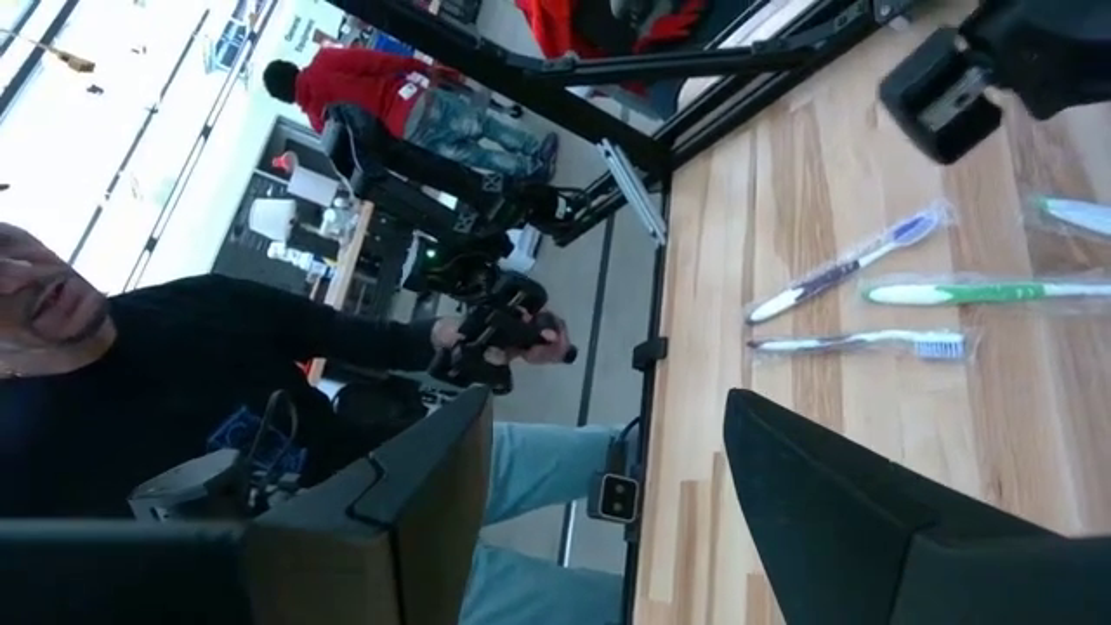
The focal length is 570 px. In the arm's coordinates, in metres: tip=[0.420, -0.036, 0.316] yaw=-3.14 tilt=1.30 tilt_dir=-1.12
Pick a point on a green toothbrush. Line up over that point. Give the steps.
Green toothbrush: pixel (1004, 292)
Spot straight below the gripper: right of the picture
Offset right in the picture ≈ 0.007 m (as if seen from straight overhead; perspective puts the point's pixel left of the landing spot)
Offset up in the picture ≈ 0.183 m
Picture right, in the arm's axes = (cos(yaw), sin(yaw)) = (cos(-3.14), sin(-3.14)) = (-1.000, -0.002)
Picture up, in the arm's axes = (-sin(yaw), cos(yaw)) = (0.002, -1.000)
Move = offset right · picture right + offset up · picture up = 0.007 · (-1.000, -0.002) + 0.183 · (0.002, -1.000) = (-0.007, -0.183) m
Goal = tip + move = (0.420, -0.036) + (-0.007, -0.183) = (0.413, -0.219) m
Length of the move = √((-0.007)² + (-0.183)²) = 0.183 m
Lined up to begin with (within 0.02 m)? 0.183 ≥ 0.02, so no
